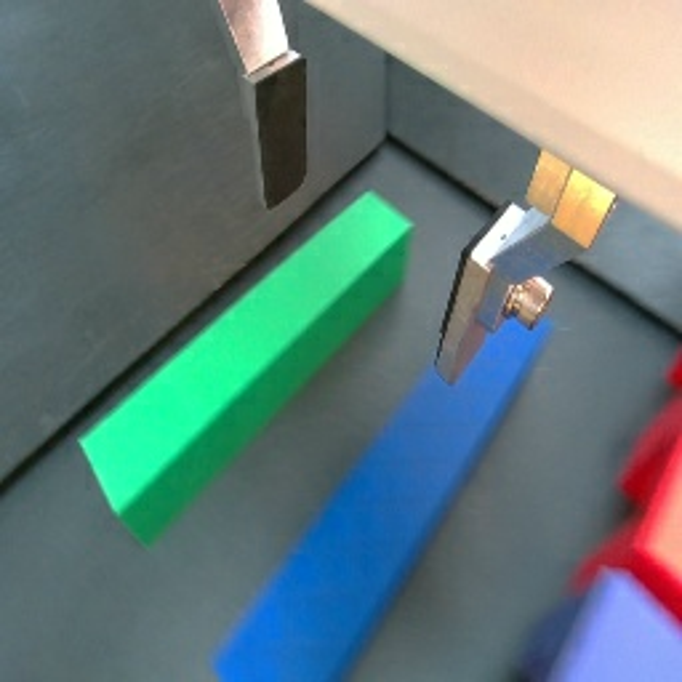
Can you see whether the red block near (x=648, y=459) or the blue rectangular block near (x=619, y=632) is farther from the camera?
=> red block
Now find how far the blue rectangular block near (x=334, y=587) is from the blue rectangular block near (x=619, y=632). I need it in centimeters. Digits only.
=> 9.5
